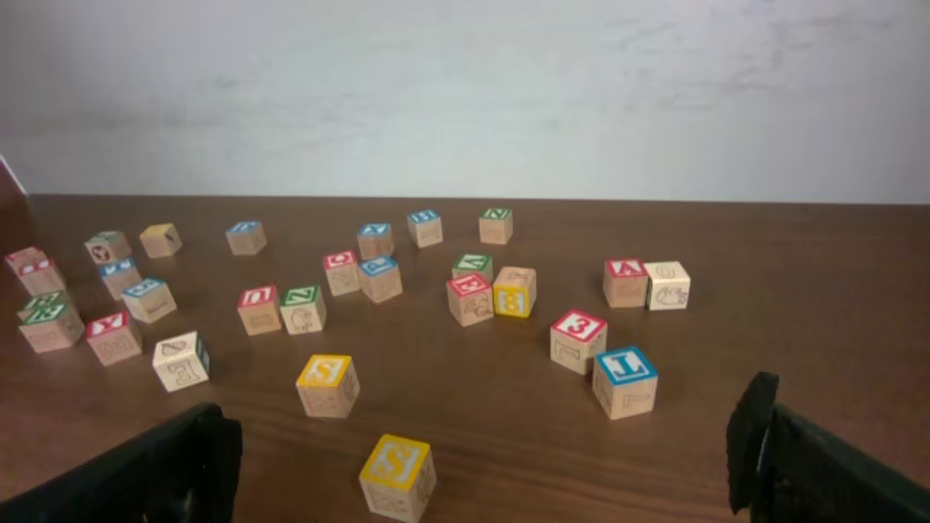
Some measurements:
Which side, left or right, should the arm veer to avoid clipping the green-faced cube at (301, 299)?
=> right
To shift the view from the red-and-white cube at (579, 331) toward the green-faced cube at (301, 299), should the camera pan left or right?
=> left
